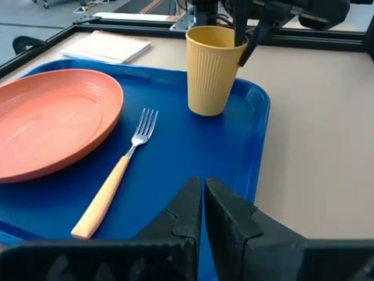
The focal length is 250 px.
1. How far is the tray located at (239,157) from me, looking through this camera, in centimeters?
33.2
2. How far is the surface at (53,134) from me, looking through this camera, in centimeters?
37.3
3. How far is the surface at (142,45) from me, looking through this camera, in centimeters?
61.8
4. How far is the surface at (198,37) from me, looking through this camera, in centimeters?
34.7
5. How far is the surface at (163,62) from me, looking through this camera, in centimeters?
56.1
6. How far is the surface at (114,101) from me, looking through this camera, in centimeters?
40.1
